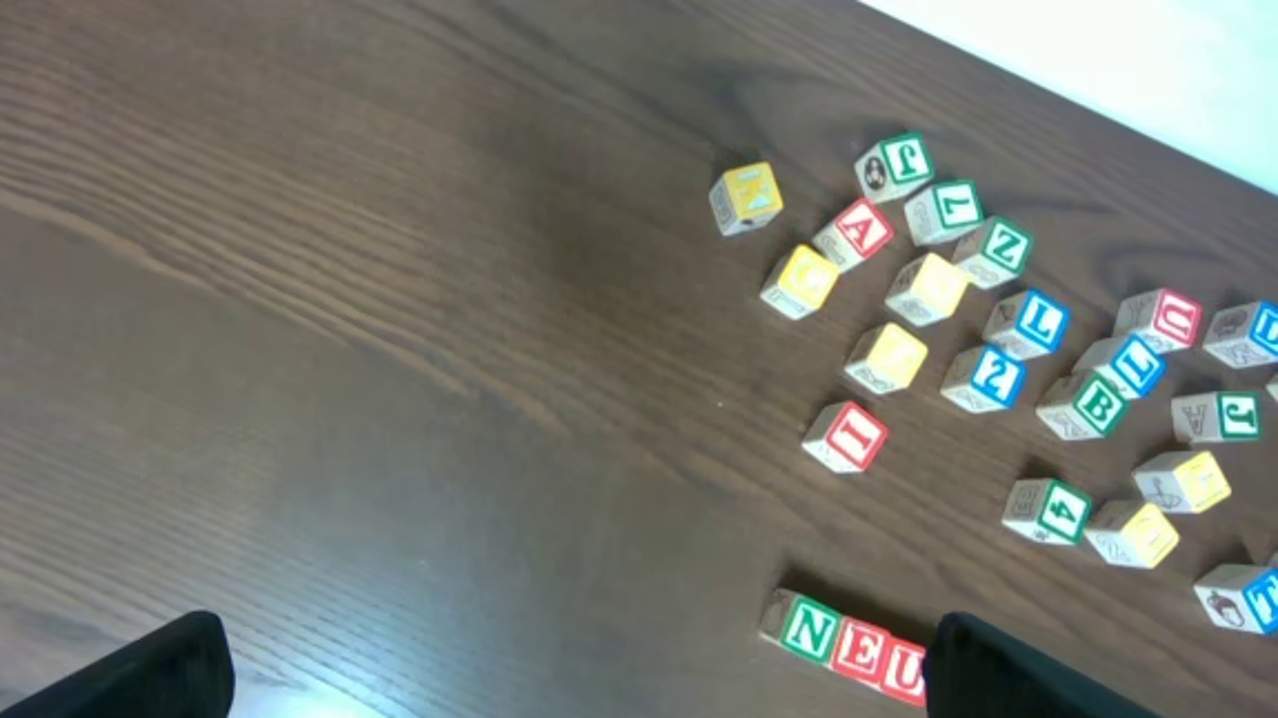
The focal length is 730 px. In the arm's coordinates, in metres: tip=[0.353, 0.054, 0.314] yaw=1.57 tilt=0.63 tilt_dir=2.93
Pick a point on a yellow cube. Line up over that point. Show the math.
Yellow cube: pixel (890, 352)
Going straight down, the gripper lands at: (485, 547)
Error right in the picture ≈ 0.234 m
Error up in the picture ≈ 0.115 m
Picture right, in the arm's axes = (cos(yaw), sin(yaw)) = (cos(1.57), sin(1.57)) = (0.001, 1.000)
Picture up, in the arm's axes = (-sin(yaw), cos(yaw)) = (-1.000, 0.001)
Move = error right · picture right + error up · picture up = 0.234 · (0.001, 1.000) + 0.115 · (-1.000, 0.001) = (-0.115, 0.234) m
New position = tip + move = (0.353, 0.054) + (-0.115, 0.234) = (0.238, 0.288) m
Distance to move = √((-0.115)² + 0.234²) = 0.261 m
Already lined up (within 0.02 m)? 0.261 ≥ 0.02, so no
